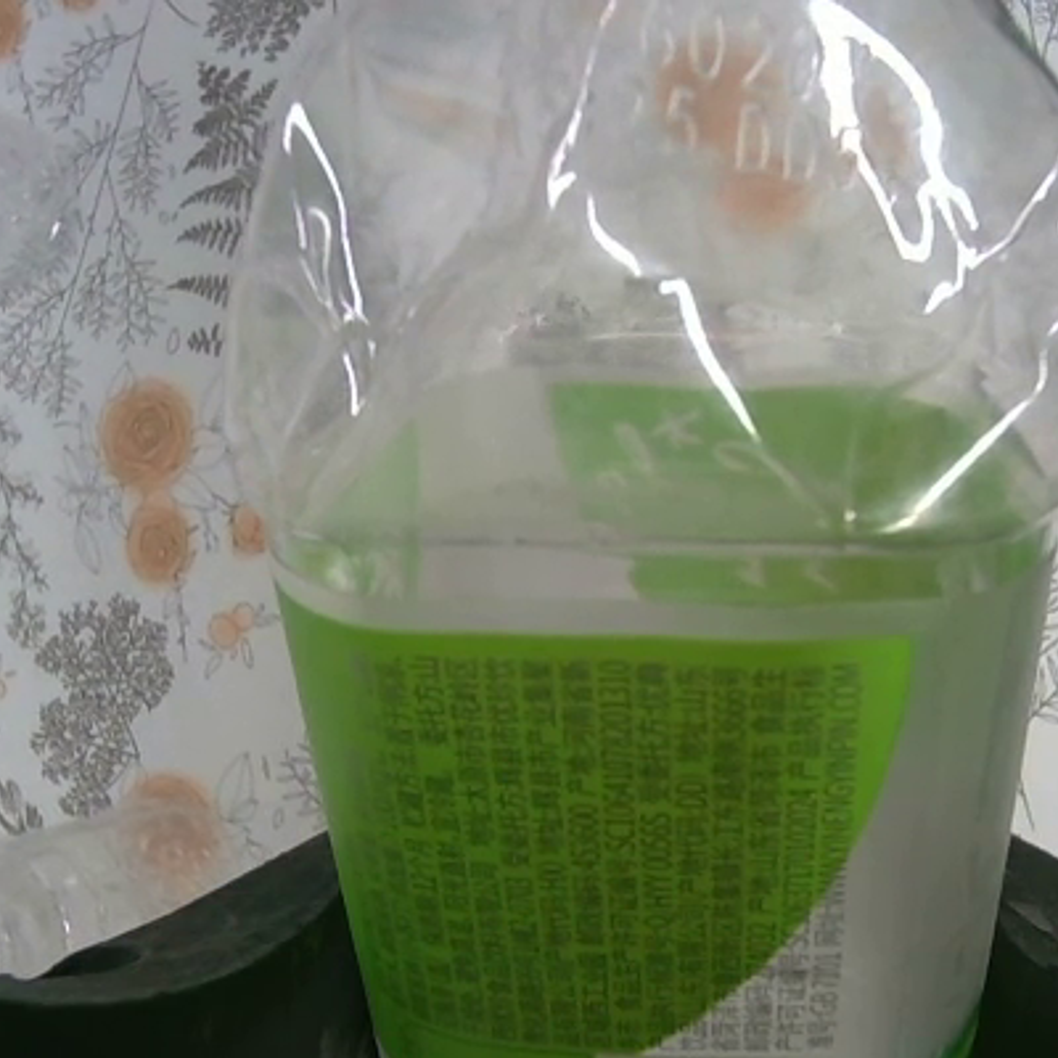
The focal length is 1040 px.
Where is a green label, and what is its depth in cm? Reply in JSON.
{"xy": [585, 831], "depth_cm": 6.6}
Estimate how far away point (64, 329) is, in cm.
39.2
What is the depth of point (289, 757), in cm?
37.4
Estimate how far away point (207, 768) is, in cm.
38.1
